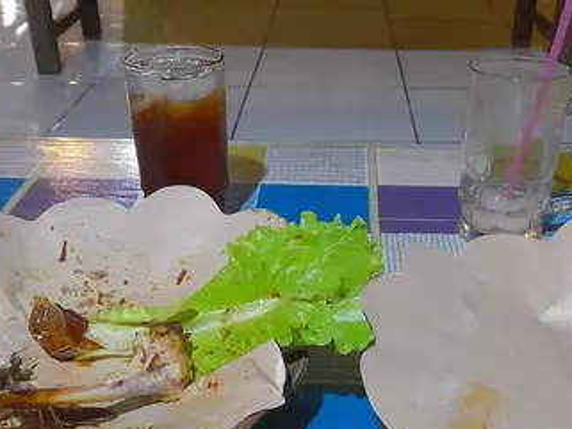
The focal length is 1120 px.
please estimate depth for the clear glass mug approximately 81.6 cm
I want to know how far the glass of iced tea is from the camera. approximately 79.2 cm
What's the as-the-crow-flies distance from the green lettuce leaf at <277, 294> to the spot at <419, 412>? approximately 11.0 cm
